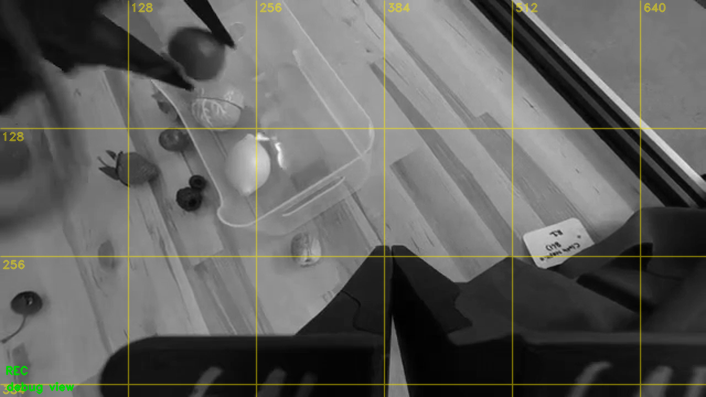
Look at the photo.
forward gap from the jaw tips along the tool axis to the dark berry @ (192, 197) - 24.1 cm
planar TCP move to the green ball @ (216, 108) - left by 15.4 cm; up by 1.5 cm
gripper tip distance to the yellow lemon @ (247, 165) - 26.2 cm
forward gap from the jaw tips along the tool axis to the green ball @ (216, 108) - 27.8 cm
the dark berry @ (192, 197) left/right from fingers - left by 17.6 cm
